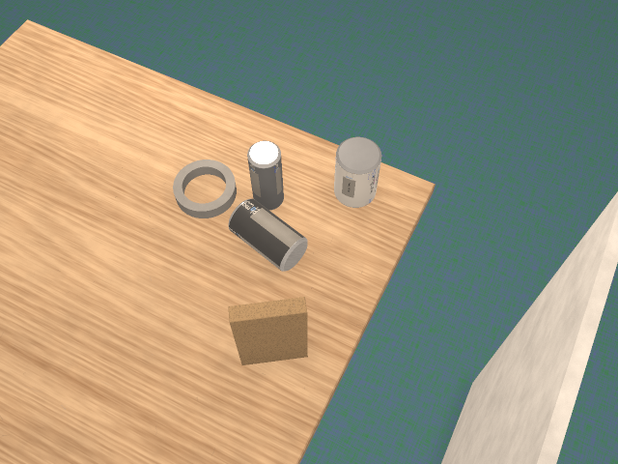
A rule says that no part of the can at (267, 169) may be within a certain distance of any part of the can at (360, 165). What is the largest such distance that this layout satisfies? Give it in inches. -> Roughly 3.5 in.
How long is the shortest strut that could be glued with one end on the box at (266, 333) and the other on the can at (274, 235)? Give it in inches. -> Roughly 4.6 in.
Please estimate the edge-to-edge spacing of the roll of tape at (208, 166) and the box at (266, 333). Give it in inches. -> Roughly 9.7 in.
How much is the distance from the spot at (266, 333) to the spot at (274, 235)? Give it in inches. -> Roughly 7.6 in.
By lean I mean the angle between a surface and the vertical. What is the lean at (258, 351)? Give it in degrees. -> Roughly 0°.
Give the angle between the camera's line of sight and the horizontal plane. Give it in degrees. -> Roughly 61°.
